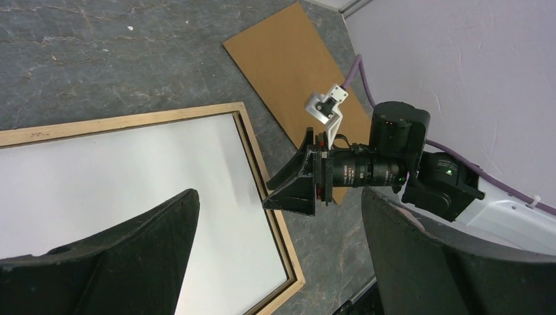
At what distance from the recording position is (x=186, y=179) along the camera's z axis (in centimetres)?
40.9

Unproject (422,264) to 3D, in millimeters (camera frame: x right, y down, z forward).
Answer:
(42, 32, 84)

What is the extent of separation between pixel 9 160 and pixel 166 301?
302mm

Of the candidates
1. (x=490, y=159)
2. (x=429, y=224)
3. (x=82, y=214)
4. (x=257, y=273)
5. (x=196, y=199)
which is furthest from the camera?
(x=490, y=159)

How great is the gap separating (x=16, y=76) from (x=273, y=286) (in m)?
0.436

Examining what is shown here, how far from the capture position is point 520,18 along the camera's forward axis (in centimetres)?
61.5

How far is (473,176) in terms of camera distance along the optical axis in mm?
364

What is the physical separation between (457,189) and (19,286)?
393 mm

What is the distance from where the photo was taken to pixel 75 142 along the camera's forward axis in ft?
1.077

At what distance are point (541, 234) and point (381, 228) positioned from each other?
13.46 inches

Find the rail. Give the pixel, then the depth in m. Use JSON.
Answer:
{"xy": [252, 147], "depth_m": 0.489}

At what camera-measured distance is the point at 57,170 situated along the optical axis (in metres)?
0.312

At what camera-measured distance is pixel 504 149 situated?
67.0 cm

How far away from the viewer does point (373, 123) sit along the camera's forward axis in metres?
0.372

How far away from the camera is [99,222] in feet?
1.075

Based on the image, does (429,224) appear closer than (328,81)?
Yes

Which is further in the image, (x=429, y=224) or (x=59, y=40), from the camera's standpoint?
(x=59, y=40)

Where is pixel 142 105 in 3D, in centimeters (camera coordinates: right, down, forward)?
(-19.4, -7.2, 39.1)
